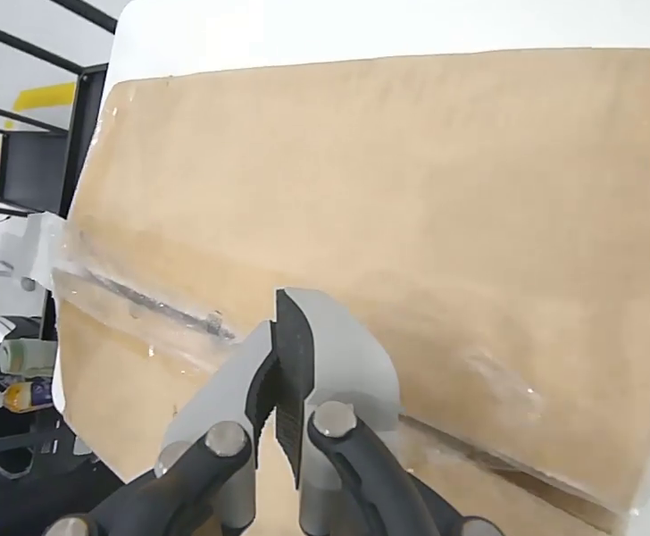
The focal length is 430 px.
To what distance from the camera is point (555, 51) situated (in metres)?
0.135

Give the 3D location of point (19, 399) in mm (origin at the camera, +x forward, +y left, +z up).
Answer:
(761, 581, -253)

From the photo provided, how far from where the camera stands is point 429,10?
13.38 inches

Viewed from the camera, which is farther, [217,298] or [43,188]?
[43,188]

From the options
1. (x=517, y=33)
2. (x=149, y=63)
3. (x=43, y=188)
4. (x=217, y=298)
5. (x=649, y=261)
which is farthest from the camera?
(x=43, y=188)

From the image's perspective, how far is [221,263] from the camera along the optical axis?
7.84 inches

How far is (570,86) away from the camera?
131 millimetres

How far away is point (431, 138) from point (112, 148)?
0.204m

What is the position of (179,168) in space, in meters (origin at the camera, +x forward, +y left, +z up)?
(0.225, 0.077, 0.051)

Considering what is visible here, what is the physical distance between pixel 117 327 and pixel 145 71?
42.8cm

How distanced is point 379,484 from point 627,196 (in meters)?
0.104

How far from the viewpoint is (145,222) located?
233 mm

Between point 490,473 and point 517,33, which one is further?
point 517,33

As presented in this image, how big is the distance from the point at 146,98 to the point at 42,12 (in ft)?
7.694

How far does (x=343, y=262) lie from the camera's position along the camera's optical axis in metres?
0.166

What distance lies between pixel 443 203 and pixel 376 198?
25mm

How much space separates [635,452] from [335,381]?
0.083m

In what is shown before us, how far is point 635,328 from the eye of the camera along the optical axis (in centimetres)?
11.4

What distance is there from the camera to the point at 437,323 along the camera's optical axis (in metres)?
0.143

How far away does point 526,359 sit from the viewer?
0.127 m

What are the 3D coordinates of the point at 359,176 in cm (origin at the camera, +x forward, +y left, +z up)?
(16.7, -1.2, 3.3)

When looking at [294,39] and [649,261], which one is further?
[294,39]

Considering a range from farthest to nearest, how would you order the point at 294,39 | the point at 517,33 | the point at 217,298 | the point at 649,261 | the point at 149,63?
the point at 149,63 > the point at 294,39 > the point at 517,33 > the point at 217,298 > the point at 649,261
